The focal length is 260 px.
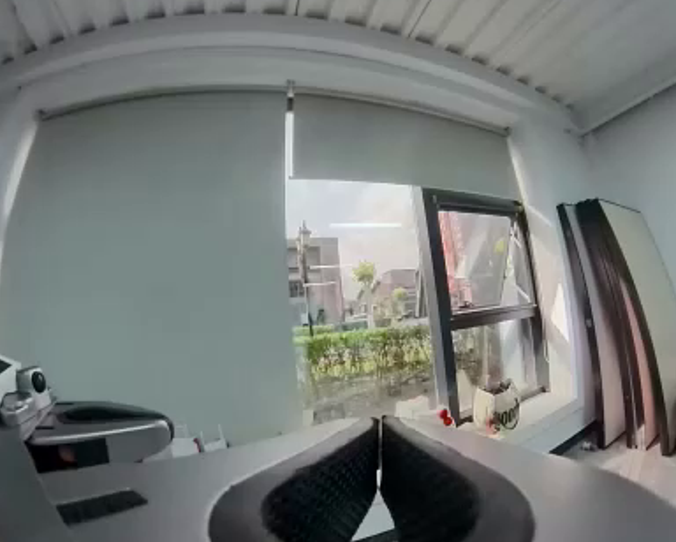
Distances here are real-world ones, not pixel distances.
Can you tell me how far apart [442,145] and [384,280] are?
111.6 centimetres

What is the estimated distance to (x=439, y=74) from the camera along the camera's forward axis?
5.116 feet

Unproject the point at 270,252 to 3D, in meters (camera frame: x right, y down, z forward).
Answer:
(-0.356, -0.097, 1.391)

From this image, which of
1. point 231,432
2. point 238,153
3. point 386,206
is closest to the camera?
point 231,432

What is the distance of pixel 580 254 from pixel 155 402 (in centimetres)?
280.1

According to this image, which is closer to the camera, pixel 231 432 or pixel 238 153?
pixel 231 432

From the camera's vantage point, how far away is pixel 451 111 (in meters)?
1.80

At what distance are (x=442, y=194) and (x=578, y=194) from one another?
1386 millimetres

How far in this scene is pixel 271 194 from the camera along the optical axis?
1438 millimetres

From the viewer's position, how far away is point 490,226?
1865 millimetres

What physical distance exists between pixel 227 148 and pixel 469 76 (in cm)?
171.6

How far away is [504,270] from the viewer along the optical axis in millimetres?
1834

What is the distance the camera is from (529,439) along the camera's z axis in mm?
1200

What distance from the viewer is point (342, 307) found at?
151.3 cm

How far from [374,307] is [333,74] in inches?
58.09

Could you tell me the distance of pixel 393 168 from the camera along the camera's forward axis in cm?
162.7

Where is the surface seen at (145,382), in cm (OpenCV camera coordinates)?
(-98.5, 54.3, 115.3)

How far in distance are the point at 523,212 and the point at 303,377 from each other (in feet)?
6.92

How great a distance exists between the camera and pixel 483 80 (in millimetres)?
1583

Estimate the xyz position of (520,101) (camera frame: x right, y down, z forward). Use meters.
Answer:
(1.478, -1.467, 1.711)

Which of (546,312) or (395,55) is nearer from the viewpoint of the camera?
(395,55)

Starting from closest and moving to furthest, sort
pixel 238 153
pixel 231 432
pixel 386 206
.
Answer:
pixel 231 432 < pixel 238 153 < pixel 386 206
